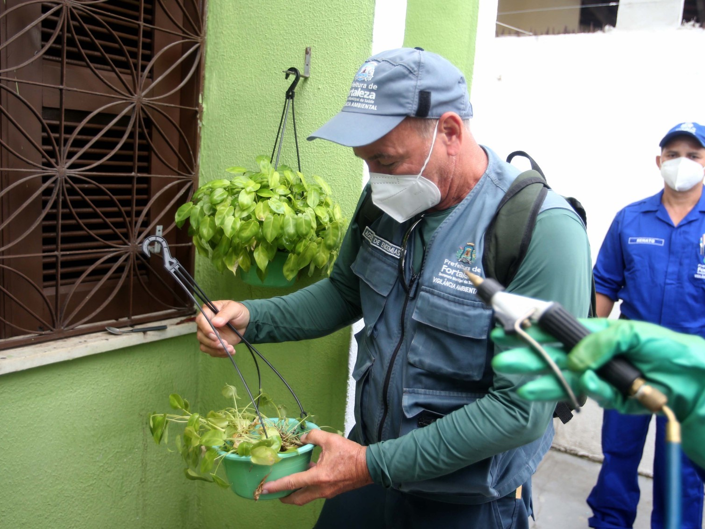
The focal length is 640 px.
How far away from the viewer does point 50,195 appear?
2.25 metres

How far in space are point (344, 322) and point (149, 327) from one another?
2.76ft

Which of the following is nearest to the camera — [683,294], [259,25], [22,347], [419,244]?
[419,244]

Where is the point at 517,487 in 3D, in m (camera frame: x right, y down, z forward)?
(0.44, 0.60, 1.69)

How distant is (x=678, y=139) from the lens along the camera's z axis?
3.29 metres

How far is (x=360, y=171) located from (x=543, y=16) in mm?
5665

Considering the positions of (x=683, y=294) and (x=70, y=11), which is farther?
(x=683, y=294)

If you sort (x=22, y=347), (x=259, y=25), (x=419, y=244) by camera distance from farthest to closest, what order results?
(x=259, y=25)
(x=22, y=347)
(x=419, y=244)

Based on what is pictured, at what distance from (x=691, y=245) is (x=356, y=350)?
1.83 meters

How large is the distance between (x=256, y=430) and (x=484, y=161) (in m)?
0.99

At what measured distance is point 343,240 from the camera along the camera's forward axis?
2.02m

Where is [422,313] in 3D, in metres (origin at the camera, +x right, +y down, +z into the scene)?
(0.18, 0.12, 1.60)

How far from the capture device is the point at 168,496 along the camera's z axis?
8.77ft

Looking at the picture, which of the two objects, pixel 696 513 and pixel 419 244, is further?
pixel 696 513

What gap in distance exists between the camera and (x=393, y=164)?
5.45 feet

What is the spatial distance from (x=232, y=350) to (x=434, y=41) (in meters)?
2.07

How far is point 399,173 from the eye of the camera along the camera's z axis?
5.46 feet

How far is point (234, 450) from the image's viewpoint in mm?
1678

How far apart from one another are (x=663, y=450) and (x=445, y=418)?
7.00ft

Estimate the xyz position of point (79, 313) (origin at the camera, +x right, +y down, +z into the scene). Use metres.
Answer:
(-0.99, 0.18, 2.34)

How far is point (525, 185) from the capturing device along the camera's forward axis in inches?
62.0

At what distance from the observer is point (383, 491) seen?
6.14 feet
